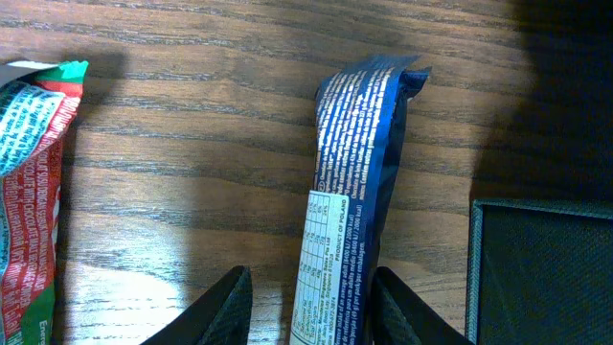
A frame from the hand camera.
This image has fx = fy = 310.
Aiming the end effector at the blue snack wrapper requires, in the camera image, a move up.
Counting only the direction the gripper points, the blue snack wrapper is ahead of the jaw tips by 10 mm.
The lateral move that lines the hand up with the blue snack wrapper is 16 mm right.
